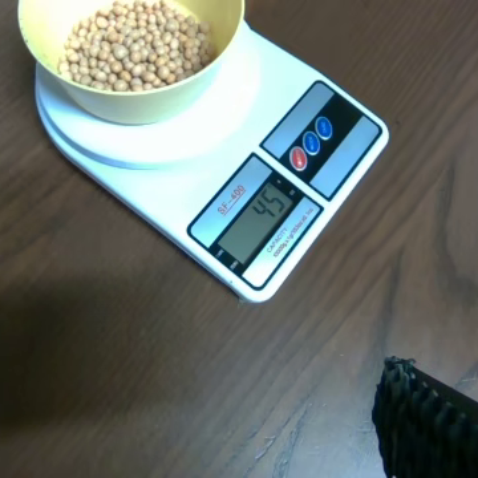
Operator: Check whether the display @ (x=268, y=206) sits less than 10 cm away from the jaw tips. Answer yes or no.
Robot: no
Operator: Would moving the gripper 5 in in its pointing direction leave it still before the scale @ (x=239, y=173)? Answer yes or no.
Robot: yes
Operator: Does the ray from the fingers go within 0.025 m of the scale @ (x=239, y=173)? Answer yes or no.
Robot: no
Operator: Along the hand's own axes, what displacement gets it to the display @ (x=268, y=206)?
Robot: right: 5.2 cm / down: 2.3 cm / forward: 16.9 cm
